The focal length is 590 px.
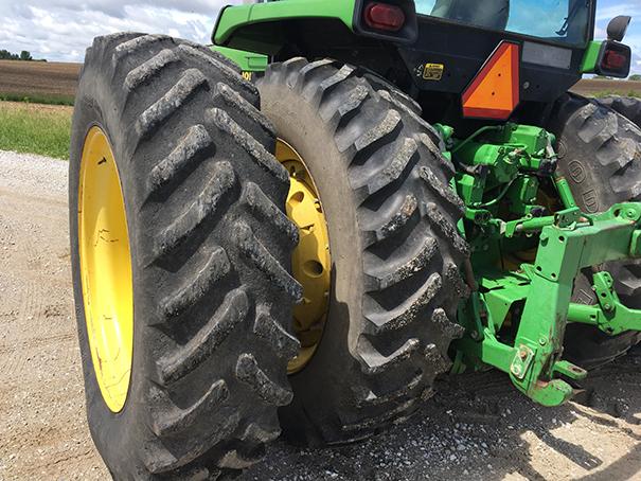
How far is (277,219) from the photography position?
1.63 meters

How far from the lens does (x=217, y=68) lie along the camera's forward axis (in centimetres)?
181

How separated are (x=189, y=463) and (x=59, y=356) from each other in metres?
1.94

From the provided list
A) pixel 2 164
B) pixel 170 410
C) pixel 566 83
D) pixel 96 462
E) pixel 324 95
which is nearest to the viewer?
pixel 170 410

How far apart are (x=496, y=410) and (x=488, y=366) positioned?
0.55m

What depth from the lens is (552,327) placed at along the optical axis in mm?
2021

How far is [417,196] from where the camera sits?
1964 mm

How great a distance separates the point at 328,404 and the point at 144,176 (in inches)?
45.2

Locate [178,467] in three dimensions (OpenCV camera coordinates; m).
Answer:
(-0.43, 0.68, 1.76)

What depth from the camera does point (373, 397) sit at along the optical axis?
82.6 inches

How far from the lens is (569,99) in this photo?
127 inches

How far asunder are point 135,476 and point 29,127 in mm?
11596

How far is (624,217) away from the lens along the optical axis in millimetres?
2289

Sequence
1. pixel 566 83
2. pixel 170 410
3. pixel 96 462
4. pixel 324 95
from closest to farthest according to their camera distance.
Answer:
pixel 170 410
pixel 324 95
pixel 96 462
pixel 566 83

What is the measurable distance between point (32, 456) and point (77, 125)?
1.44m

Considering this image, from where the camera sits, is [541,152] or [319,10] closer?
[319,10]

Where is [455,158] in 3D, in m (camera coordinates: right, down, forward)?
(0.66, -0.40, 2.86)

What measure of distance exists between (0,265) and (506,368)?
13.3 feet

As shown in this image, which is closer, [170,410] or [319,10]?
[170,410]

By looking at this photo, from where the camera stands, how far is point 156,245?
156 cm

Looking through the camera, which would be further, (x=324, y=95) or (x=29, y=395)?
(x=29, y=395)

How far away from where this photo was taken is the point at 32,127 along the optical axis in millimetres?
11727

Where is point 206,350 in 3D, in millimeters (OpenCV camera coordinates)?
(-310, 297, 1586)
